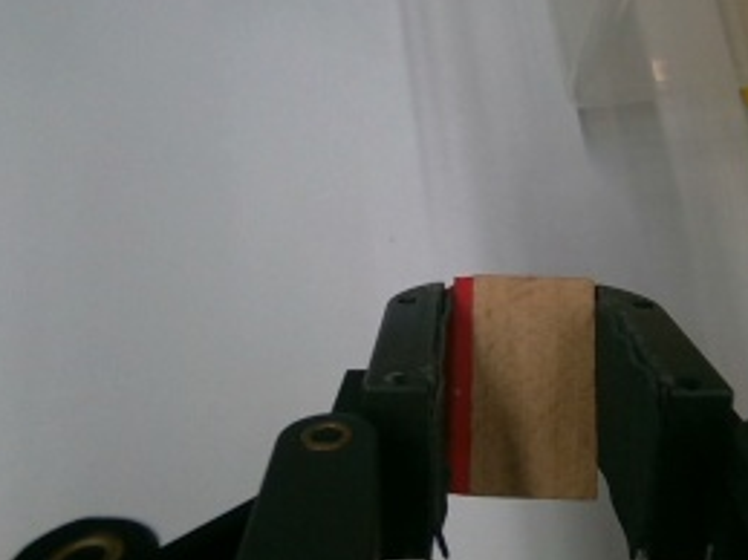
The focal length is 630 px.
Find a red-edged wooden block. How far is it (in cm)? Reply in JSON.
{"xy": [532, 382], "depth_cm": 8.1}
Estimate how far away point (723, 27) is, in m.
0.192
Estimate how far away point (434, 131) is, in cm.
24.4
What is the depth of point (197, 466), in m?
0.213
